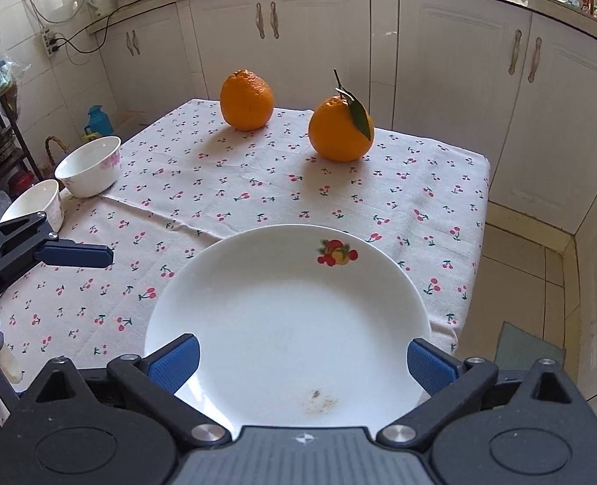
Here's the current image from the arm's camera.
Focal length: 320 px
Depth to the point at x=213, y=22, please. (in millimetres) Around 1047 mm
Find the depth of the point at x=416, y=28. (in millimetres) Around 754 mm
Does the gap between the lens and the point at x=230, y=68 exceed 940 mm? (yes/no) Yes
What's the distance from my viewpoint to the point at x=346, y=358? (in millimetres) Around 214 mm
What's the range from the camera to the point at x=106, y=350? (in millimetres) Around 234 mm
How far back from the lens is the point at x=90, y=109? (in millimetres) Around 1435 mm
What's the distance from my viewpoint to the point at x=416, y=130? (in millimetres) Around 997 mm
